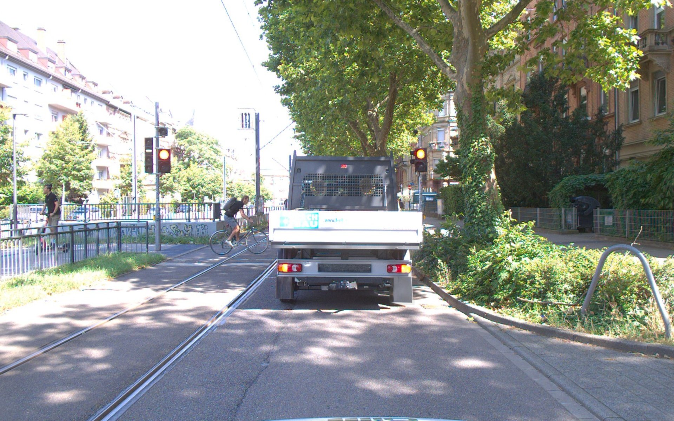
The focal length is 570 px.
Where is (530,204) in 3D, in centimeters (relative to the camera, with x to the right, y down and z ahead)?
(997, -15, 3000)

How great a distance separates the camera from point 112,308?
329 inches

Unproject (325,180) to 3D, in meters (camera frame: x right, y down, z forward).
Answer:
(-0.30, -0.45, 10.16)

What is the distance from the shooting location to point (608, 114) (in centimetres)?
3079

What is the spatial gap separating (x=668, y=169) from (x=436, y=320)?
36.8 ft

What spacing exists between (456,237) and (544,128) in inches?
675

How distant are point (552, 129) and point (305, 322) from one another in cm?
2267

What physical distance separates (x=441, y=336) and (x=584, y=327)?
1594mm

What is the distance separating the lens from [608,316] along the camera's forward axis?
6477mm

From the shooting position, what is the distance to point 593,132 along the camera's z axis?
27416 millimetres

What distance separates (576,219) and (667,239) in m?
7.35

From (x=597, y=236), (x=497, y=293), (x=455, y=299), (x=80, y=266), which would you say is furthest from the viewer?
(x=597, y=236)

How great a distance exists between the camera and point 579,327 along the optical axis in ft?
20.9

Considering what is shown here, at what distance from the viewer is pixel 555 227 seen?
79.4 feet

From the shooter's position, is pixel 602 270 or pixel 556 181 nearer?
pixel 602 270

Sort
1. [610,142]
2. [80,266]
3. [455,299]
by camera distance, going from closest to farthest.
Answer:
[455,299] → [80,266] → [610,142]

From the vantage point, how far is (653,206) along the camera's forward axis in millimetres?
18112

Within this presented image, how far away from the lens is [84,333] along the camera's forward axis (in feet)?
22.2

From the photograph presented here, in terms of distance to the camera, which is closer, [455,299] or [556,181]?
[455,299]

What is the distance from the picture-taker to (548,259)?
770 centimetres

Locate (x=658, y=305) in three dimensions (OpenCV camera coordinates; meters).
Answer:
(3.48, 1.03, 6.24)

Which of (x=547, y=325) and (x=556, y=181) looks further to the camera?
(x=556, y=181)

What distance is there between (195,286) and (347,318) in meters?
4.04
